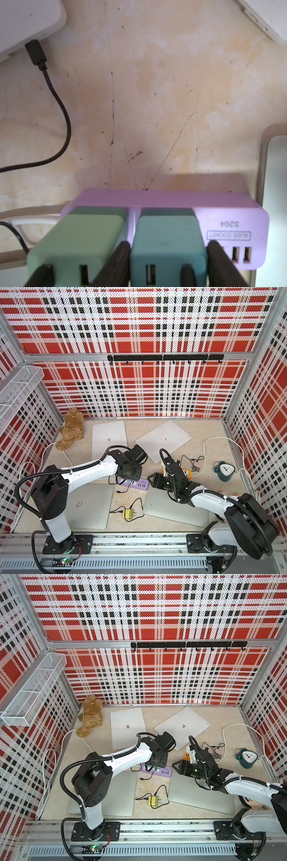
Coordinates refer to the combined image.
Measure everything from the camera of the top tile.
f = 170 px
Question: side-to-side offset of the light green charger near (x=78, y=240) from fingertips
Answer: left by 1.8 inches

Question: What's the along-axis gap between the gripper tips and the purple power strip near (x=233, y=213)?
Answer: 1.3 inches

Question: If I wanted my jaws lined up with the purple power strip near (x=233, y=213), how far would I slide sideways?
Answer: right by 2.0 inches

